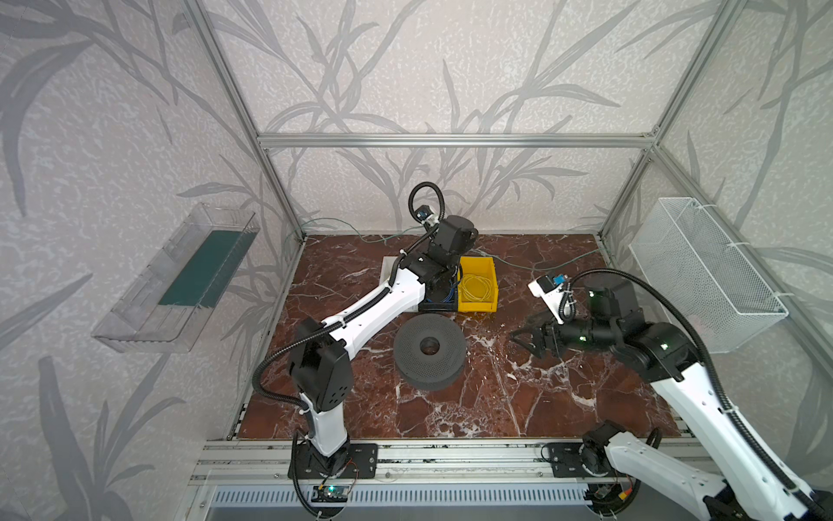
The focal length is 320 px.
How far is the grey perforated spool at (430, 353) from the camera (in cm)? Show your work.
Endpoints: (394, 353), (466, 353)
Physical size ≈ 19.4 cm
Size in the image = 466 - 394 = 72 px
Depth = focal length × physical size / size in the image = 320 × 19.4 / 72 = 86.2 cm
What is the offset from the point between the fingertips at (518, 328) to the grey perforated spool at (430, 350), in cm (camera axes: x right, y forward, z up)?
-19.1, 26.4, -12.0
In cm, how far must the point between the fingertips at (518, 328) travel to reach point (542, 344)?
9.8
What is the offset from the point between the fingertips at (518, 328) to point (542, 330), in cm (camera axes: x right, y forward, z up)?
1.9, -10.1, 1.7
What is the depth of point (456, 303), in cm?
98.0
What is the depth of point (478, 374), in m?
0.892
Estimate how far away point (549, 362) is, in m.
0.913
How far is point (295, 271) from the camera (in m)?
1.131
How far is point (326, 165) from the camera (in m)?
1.052
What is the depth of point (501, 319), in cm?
100.5
